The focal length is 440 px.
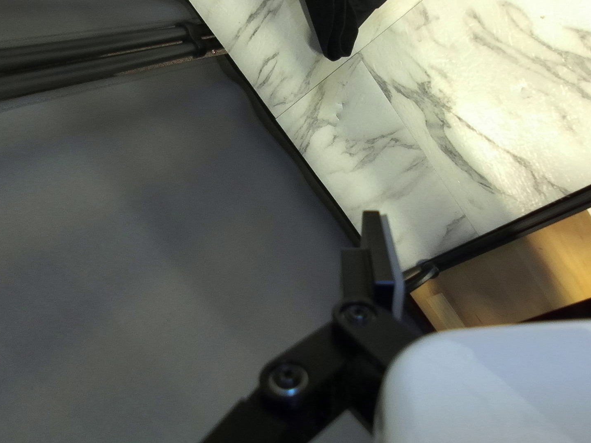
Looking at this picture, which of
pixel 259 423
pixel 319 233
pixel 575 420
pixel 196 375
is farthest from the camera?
pixel 319 233

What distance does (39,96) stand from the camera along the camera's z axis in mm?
447

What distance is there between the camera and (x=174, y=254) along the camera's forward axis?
1.510 ft

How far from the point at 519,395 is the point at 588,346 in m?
0.018

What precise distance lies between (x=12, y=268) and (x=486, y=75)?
52.9 centimetres

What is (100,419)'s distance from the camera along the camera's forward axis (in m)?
0.338

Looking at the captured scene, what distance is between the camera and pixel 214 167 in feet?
1.853

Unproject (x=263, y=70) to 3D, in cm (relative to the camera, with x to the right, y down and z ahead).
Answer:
(-4.4, -21.4, 64.9)

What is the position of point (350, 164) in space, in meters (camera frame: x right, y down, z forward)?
(0.081, -0.083, 0.658)

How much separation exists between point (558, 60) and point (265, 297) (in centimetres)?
43.3

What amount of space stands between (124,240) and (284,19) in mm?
367

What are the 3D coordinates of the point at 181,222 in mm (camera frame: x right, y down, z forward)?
(-120, 1, 488)

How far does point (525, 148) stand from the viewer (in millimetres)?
557

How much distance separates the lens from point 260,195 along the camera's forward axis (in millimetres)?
603

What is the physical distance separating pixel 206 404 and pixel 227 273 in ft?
0.466

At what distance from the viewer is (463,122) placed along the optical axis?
1.882 feet

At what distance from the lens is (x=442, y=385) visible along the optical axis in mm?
71

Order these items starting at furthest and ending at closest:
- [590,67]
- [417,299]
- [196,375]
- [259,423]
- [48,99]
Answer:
[417,299]
[590,67]
[48,99]
[196,375]
[259,423]

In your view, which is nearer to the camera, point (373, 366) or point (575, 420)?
point (575, 420)

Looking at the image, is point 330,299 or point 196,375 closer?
point 196,375

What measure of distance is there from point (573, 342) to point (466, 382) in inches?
0.87

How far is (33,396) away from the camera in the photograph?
31.8 cm

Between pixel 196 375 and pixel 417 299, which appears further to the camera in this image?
pixel 417 299
